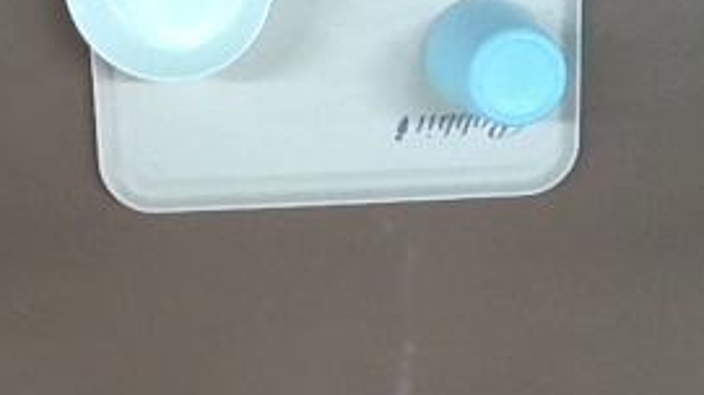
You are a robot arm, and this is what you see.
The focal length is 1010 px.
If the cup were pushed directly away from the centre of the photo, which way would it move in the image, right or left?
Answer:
right
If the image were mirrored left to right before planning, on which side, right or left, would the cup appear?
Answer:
left
